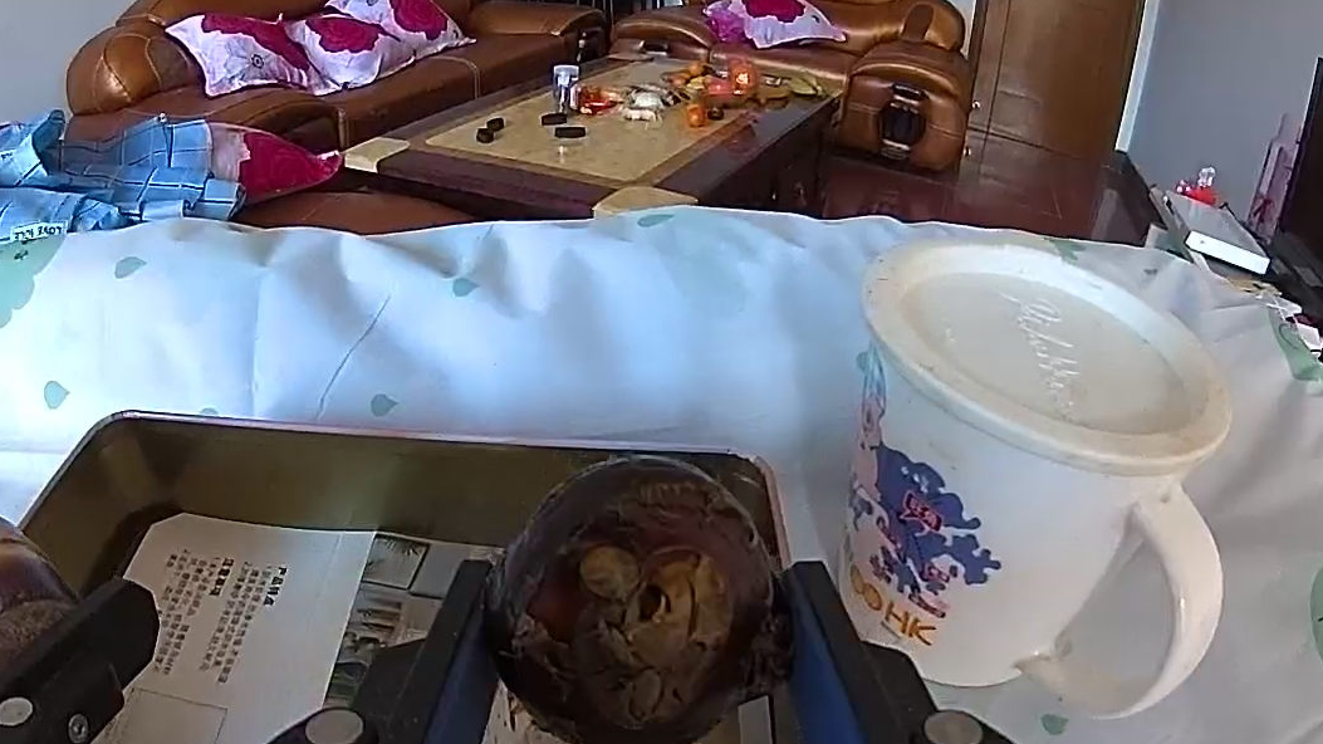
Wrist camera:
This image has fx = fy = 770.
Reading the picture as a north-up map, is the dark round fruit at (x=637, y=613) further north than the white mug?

no

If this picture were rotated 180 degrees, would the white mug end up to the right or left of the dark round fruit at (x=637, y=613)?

left

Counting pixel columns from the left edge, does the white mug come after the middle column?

yes

